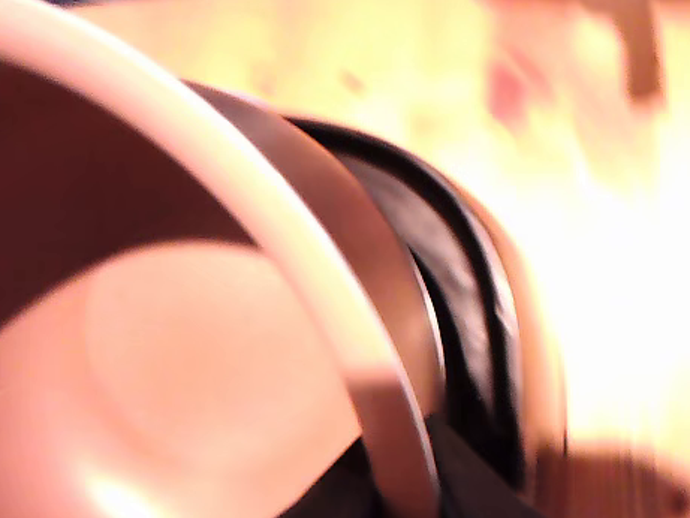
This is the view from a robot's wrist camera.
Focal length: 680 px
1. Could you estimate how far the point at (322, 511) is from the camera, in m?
0.093
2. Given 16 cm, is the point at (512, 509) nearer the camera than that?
Yep.
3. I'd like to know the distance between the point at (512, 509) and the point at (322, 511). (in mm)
26
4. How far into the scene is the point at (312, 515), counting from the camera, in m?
0.092
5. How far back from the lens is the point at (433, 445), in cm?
11.4
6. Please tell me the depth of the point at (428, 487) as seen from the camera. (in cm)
9.8
